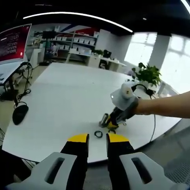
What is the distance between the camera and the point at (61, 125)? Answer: approximately 30.2 cm
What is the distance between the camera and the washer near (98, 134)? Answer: approximately 31.2 cm
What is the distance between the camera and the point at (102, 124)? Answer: approximately 35.2 cm
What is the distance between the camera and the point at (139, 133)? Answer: approximately 35.4 cm
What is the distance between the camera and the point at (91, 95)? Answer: approximately 54.7 cm
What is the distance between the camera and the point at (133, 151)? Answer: approximately 6.3 cm
